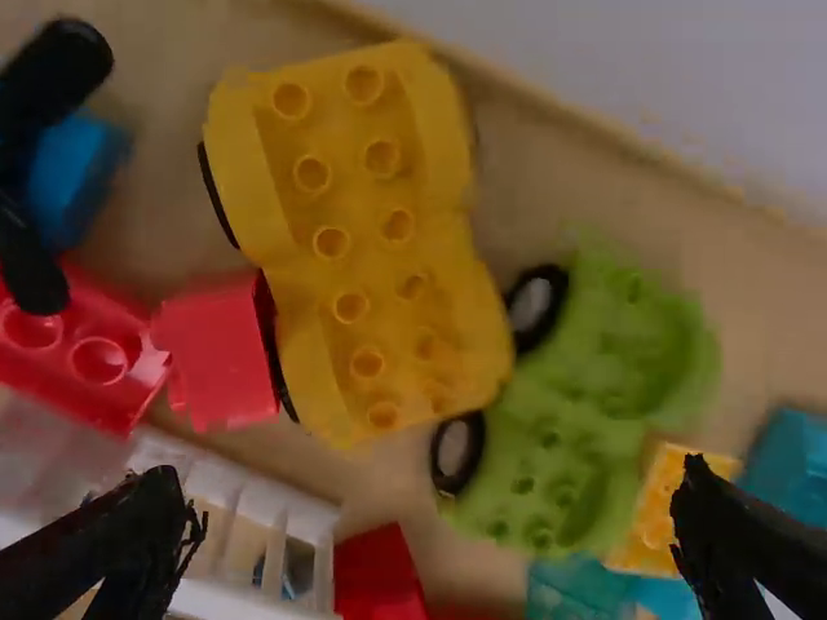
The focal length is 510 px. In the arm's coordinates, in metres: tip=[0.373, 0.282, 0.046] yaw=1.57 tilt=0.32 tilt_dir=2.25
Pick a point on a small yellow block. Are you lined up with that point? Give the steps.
Small yellow block: pixel (657, 510)
Spot straight below the gripper: (389, 412)
Gap right in the image ≈ 0.093 m
Gap up in the image ≈ -0.053 m
Image right, in the arm's axes = (cos(yaw), sin(yaw)) = (cos(1.57), sin(1.57)) = (0.001, 1.000)
Image up, in the arm's axes = (-sin(yaw), cos(yaw)) = (-1.000, 0.001)
Move = gap right × image right + gap up × image up = 0.093 × (0.001, 1.000) + (-0.053) × (-1.000, 0.001) = (0.053, 0.093) m
Target = tip + move = (0.373, 0.282) + (0.053, 0.093) = (0.426, 0.375) m
Distance to move = √(0.053² + 0.093²) = 0.107 m
Lined up (within 0.02 m)? 0.107 ≥ 0.02, so no
